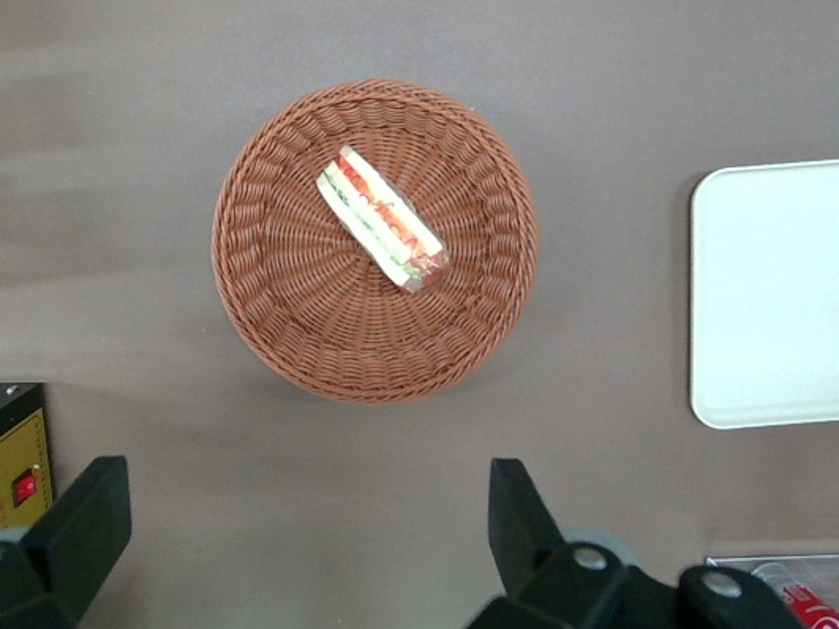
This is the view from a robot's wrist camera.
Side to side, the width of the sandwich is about 2.1 inches.
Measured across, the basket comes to 11.5 inches.
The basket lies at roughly 23.6 inches from the camera.
